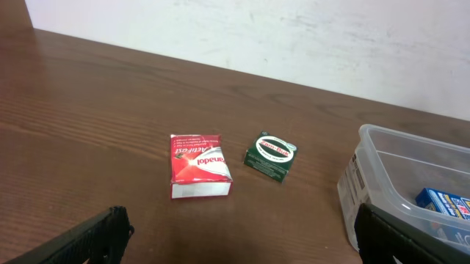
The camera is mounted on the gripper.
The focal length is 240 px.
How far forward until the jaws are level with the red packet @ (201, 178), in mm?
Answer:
146
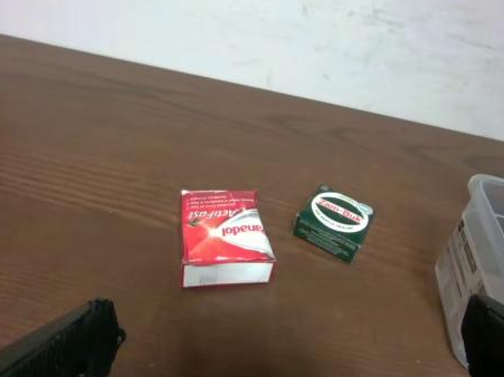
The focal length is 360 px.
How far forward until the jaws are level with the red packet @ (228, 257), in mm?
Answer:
146
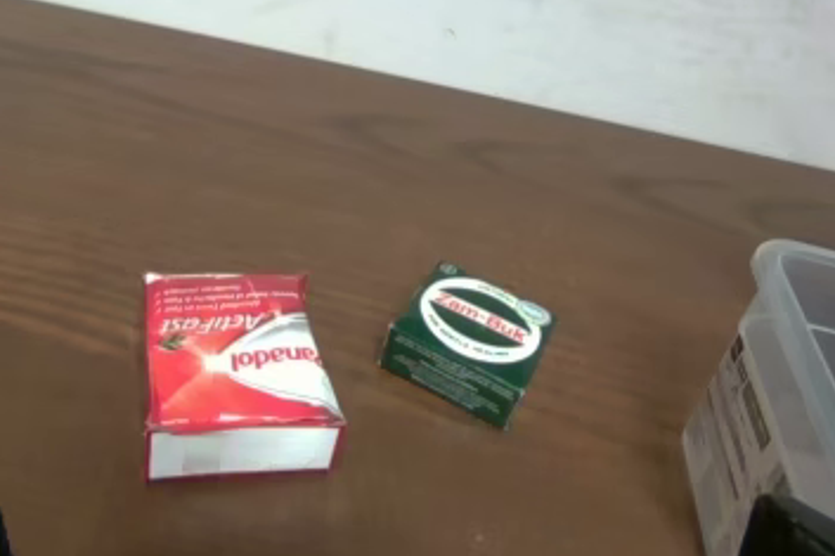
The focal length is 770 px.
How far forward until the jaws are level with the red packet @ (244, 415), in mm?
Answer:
146
